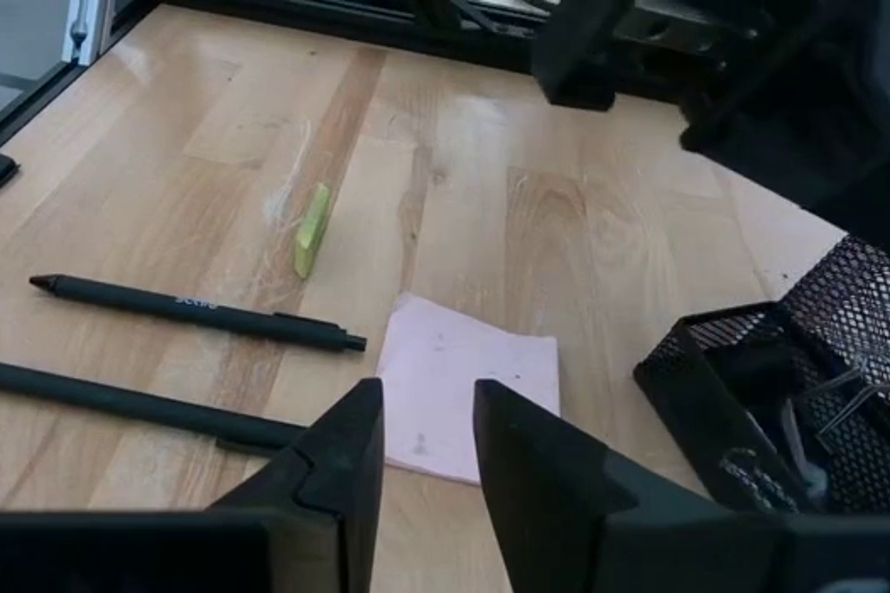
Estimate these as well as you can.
By how much should the gripper move forward to bring its tips level with the black pen at <279, 326> in m? Round it. Digits only.
0.12

Lateral offset, tool tip to the black pen at <279, 326> in m? Round it. Digits only. Count left as positive.
0.05

